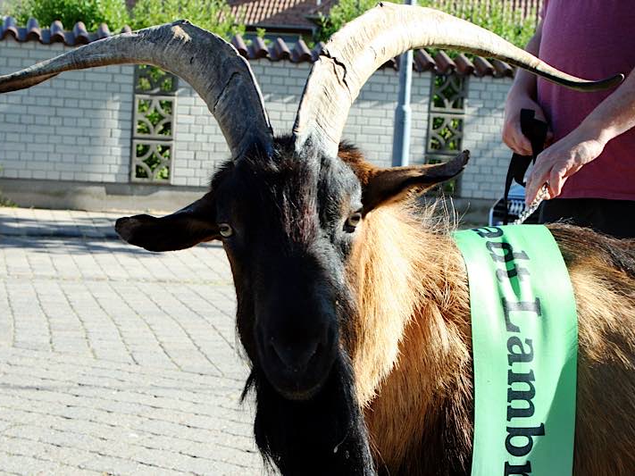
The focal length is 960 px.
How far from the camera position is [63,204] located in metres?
16.3

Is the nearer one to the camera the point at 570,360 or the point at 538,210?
the point at 570,360

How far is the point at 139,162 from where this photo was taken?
53.7 feet

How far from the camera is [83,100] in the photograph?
16.2 m

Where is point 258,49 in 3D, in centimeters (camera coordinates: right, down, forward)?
(-102, -325, 1654)

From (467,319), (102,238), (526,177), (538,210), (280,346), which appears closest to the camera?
(280,346)

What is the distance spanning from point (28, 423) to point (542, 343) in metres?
3.59

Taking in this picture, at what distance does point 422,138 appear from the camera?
17.2 metres

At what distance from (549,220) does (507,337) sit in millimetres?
1070

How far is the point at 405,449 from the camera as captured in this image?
9.55 feet

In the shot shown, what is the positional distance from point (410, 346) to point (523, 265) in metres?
0.46

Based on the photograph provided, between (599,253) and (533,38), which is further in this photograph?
(533,38)

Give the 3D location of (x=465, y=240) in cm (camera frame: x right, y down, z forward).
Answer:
(51, 1, 328)

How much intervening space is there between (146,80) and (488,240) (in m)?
14.0

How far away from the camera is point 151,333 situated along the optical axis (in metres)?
7.92

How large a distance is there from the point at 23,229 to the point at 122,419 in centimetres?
873

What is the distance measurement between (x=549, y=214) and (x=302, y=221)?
1547 mm

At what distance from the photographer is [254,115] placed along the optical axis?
9.52 feet

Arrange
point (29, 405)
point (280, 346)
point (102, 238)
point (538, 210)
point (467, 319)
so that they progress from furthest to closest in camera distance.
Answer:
1. point (102, 238)
2. point (29, 405)
3. point (538, 210)
4. point (467, 319)
5. point (280, 346)

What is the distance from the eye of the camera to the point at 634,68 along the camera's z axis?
10.6ft

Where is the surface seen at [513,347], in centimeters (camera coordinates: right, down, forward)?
(60, 34, 293)

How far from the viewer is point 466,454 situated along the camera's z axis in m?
2.87

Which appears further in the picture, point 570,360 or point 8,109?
point 8,109
